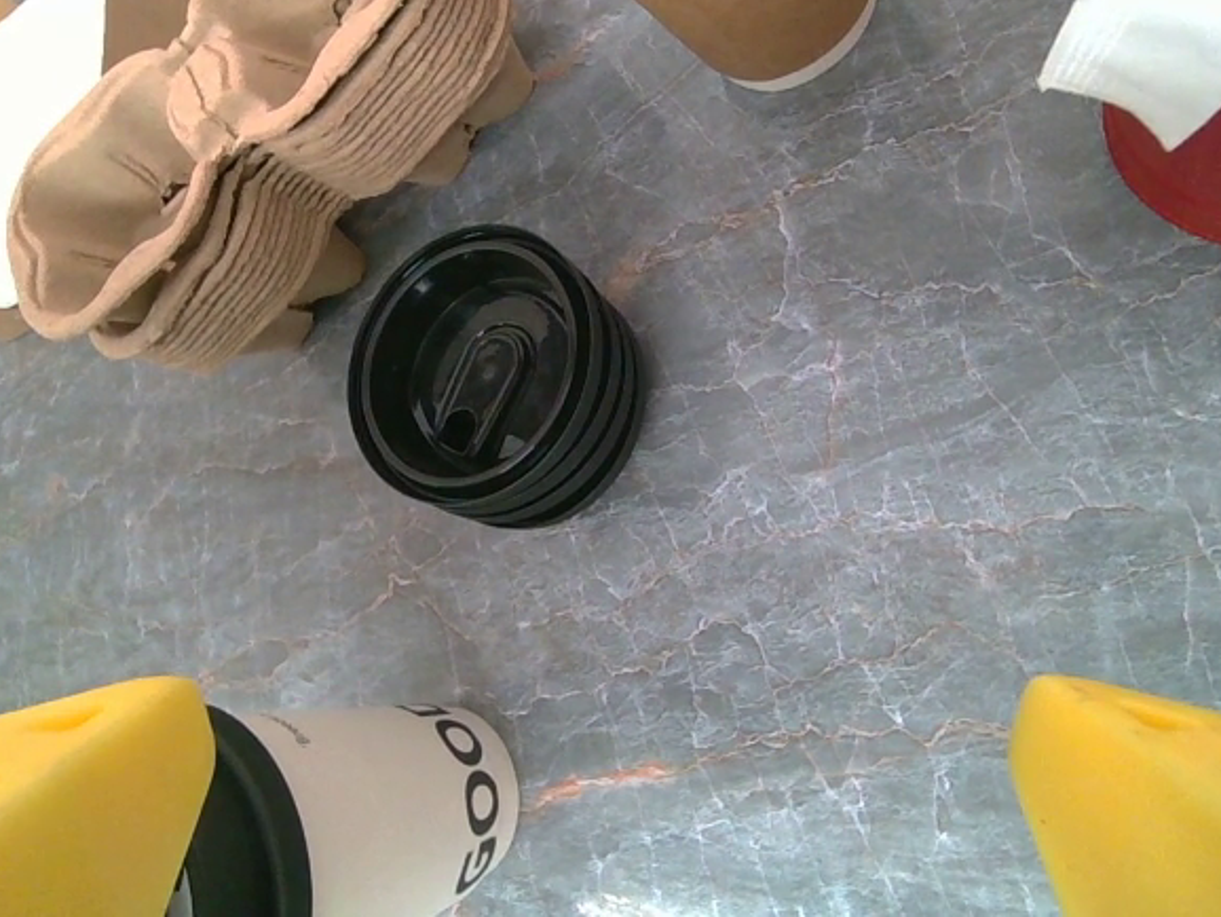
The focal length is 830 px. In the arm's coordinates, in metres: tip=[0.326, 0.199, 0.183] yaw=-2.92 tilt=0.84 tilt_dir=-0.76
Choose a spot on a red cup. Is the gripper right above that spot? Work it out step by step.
Red cup: pixel (1211, 186)
Going straight down, the gripper lands at: (917, 634)
Gap right in the picture ≈ 0.078 m
Gap up in the picture ≈ 0.102 m
Picture right, in the arm's axes = (cos(yaw), sin(yaw)) = (cos(-2.92), sin(-2.92)) = (-0.976, -0.220)
Picture up, in the arm's axes = (-sin(yaw), cos(yaw)) = (0.220, -0.976)
Move = gap right · picture right + gap up · picture up = 0.078 · (-0.976, -0.220) + 0.102 · (0.220, -0.976) = (-0.054, -0.117) m
Goal = tip + move = (0.326, 0.199) + (-0.054, -0.117) = (0.272, 0.082) m
Length of the move = √((-0.054)² + (-0.117)²) = 0.129 m
Lined up (within 0.02 m)? 0.129 ≥ 0.02, so no
